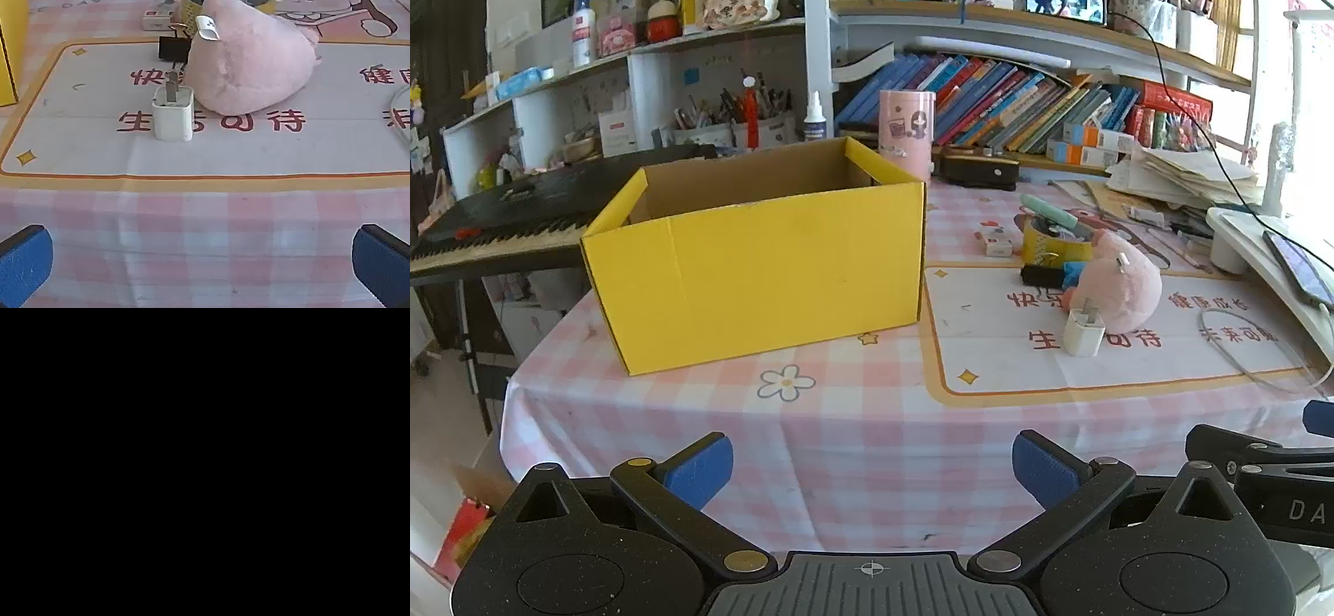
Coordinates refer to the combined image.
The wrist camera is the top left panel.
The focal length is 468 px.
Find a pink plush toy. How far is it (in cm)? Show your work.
Location: (248, 68)
Edge pixels: (223, 116), (268, 14)
Span in pixels = sqrt((268 - 223)^2 + (116 - 14)^2) = 111 px
Actual span: about 7.6 cm
Depth = focal length * actual span / span in pixels = 468 * 7.6 / 111 = 32.0 cm
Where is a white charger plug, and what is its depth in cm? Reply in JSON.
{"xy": [173, 112], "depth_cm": 30.2}
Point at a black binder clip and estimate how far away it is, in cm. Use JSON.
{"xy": [173, 47], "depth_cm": 40.0}
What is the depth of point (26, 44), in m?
0.446
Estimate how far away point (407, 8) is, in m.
0.510
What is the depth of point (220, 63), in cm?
29.9
